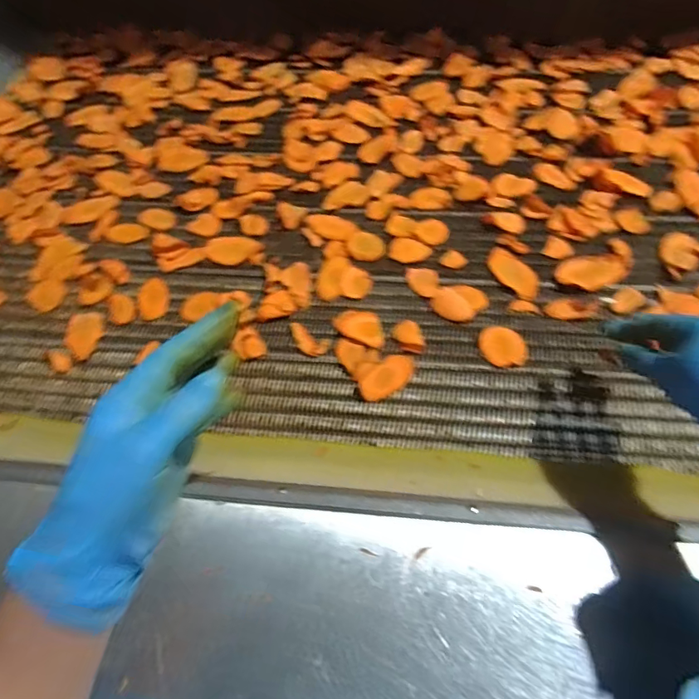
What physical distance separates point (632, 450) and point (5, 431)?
0.620 m

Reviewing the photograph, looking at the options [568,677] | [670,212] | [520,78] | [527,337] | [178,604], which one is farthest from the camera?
[520,78]

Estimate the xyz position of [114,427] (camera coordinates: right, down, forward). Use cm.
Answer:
(-12.4, 4.1, 25.0)

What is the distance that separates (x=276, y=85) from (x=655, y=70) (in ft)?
2.066

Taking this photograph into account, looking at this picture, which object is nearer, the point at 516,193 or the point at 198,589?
the point at 198,589

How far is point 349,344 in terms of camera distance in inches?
21.05

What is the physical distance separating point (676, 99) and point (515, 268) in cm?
46.0

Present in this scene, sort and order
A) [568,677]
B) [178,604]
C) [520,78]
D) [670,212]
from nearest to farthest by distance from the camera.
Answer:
[568,677]
[178,604]
[670,212]
[520,78]

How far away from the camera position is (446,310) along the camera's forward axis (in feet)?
1.810

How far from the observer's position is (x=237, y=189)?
0.673 metres

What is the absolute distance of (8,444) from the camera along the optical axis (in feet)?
1.550

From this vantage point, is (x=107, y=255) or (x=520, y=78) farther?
(x=520, y=78)

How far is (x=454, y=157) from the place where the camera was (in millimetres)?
690

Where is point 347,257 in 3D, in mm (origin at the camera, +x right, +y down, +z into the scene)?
(-3, -115, 595)

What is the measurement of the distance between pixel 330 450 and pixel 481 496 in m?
0.141

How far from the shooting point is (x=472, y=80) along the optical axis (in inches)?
30.73

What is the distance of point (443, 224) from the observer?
24.35 inches

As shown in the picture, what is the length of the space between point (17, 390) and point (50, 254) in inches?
7.62

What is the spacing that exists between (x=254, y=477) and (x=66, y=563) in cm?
20.4

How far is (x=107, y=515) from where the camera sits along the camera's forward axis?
23.1cm

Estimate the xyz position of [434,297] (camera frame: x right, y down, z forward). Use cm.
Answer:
(10.0, -6.1, 55.6)

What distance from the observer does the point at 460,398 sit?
0.498m
